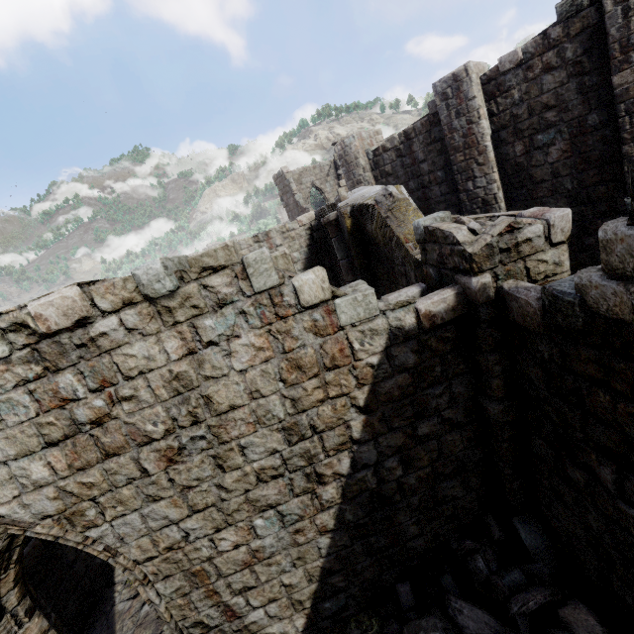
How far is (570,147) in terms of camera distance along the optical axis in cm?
912

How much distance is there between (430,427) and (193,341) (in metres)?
3.53

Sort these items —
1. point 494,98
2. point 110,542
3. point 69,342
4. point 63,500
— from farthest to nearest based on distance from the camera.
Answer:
point 494,98 > point 110,542 > point 63,500 > point 69,342

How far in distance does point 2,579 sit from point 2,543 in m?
0.77

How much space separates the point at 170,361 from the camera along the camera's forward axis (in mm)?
3883

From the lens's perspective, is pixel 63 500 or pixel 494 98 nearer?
pixel 63 500

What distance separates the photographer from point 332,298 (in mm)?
4031

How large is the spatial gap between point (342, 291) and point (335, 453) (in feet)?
7.58

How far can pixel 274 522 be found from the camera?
183 inches

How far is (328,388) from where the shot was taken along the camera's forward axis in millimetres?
4246

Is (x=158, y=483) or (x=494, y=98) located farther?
(x=494, y=98)

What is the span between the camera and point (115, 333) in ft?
12.2

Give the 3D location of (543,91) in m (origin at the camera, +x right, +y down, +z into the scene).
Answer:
(6.44, -6.41, 9.02)

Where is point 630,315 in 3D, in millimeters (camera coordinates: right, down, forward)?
(2409, -11, 2436)

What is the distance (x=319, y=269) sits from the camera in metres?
3.84

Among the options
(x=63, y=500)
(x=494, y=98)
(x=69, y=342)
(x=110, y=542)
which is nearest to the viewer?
(x=69, y=342)

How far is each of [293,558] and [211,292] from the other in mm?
4228

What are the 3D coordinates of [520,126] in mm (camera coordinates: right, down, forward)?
(6231, -5837, 9703)

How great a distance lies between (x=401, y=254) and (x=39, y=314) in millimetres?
5709

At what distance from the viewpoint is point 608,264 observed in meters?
2.46

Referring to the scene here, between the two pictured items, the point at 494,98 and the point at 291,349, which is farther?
the point at 494,98

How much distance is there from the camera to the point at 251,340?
398cm

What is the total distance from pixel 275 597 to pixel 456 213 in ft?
41.4
